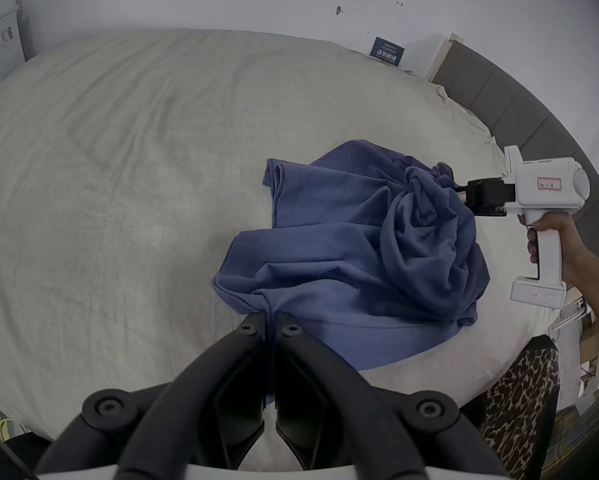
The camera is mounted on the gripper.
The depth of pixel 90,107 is 22 centimetres.
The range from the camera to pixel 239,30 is 67 centimetres.
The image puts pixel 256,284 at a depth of 18 centimetres.
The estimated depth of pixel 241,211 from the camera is 23 centimetres.
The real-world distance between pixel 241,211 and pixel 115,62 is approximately 55 centimetres.
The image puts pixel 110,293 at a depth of 15 centimetres.
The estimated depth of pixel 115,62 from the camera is 31 centimetres.
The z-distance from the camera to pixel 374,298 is 20 centimetres.
